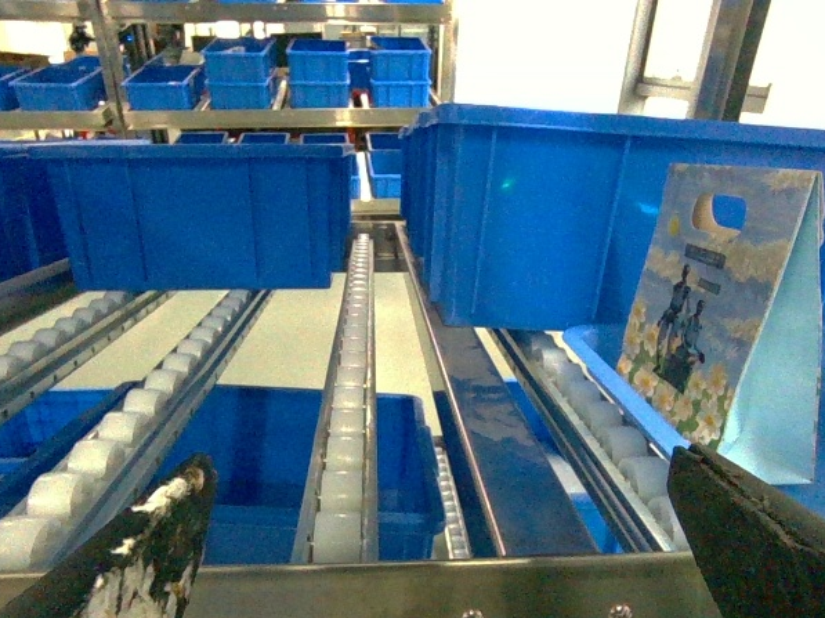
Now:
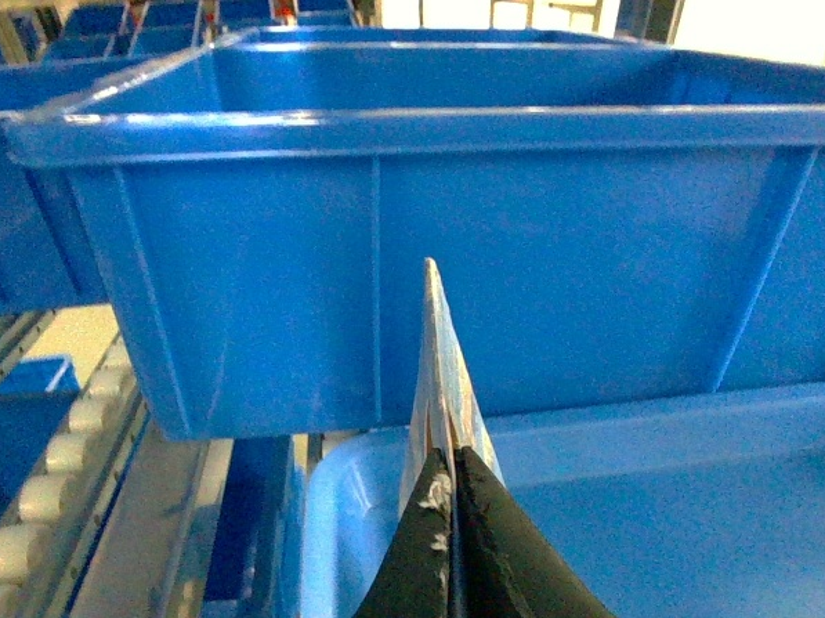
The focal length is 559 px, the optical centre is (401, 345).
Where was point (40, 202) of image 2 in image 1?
[308, 209]
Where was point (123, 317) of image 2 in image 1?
[463, 224]
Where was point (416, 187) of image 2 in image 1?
[647, 159]
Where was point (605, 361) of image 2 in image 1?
hidden
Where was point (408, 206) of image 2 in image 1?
[640, 170]
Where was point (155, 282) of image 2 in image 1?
[490, 203]
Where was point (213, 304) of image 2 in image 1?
[516, 222]
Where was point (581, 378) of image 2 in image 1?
hidden
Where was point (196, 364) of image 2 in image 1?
[492, 263]
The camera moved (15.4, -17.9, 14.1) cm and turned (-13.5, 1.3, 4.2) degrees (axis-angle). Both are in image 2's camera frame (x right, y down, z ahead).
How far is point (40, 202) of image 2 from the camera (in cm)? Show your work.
Match in image 1: (308, 209)
Lens distortion: small
Corrected for the turn = (308, 209) rotated by (13.5, -1.3, -4.2) degrees = (270, 66)
Shift in x = 270 − 40 = 230 px
Pixels from centre = 270 − 401 = -131 px
Depth = (focal length × move right − pixels from centre × move ahead) ÷ shift = (559 × 15.4 − (-131) × 14.1) ÷ 230 = (8608.6 − (-1847.1)) ÷ 230 = 10455.7 ÷ 230 = 45.5 cm
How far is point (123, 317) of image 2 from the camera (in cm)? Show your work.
Match in image 1: (463, 224)
Lens distortion: small
Corrected for the turn = (463, 224) rotated by (13.5, -1.3, -4.2) degrees = (440, 72)
Shift in x = 440 − 123 = 317 px
Pixels from centre = 440 − 401 = 39 px
Depth = (focal length × move right − pixels from centre × move ahead) ÷ shift = (559 × 15.4 − 39 × 14.1) ÷ 317 = (8608.6 − 549.9) ÷ 317 = 8058.7 ÷ 317 = 25.4 cm
